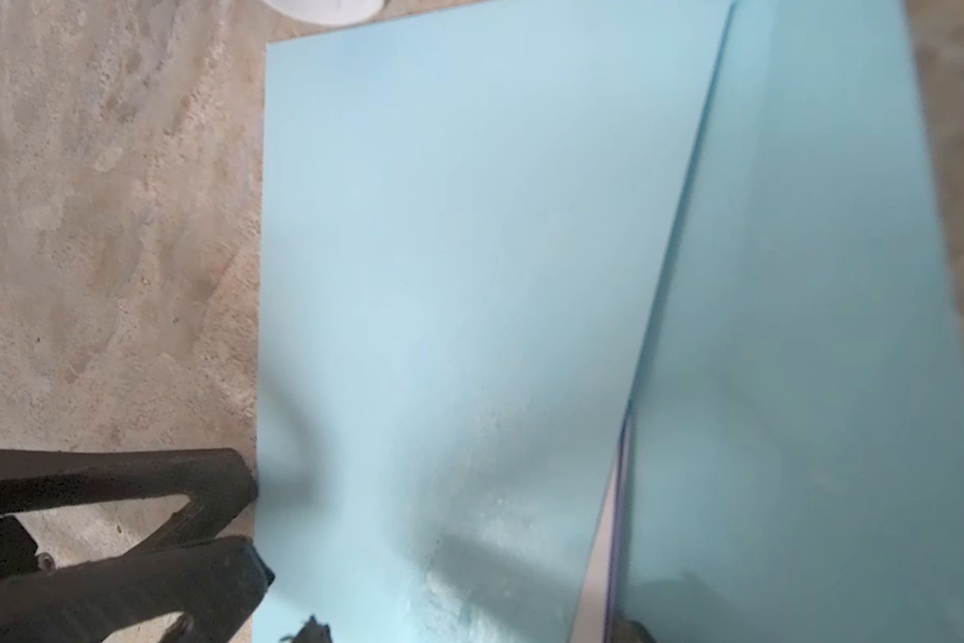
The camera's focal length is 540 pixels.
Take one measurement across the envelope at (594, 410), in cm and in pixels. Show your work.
Real size ≈ 14.4 cm
Edges: (261, 479), (958, 337)
Size in pixels = √((958 - 261)² + (479 - 337)²) = 711 px
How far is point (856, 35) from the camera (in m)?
0.073
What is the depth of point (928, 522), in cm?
7.3
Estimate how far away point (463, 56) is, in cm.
10.5
